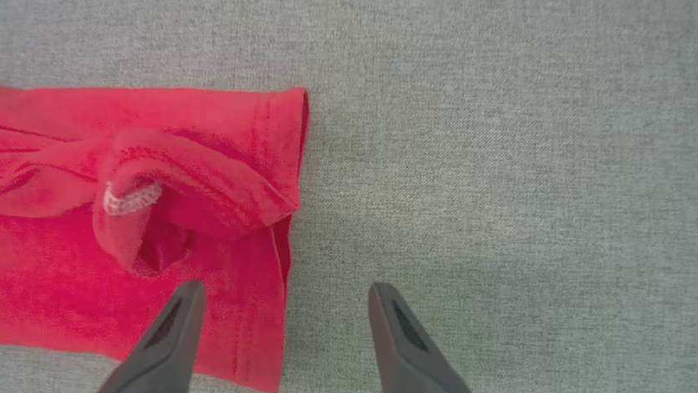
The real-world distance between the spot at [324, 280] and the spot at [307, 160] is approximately 0.048m.
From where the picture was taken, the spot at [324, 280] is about 0.163m away.
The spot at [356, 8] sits 0.182m from the camera.
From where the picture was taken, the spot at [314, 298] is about 0.162m away.
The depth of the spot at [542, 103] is 0.178m.
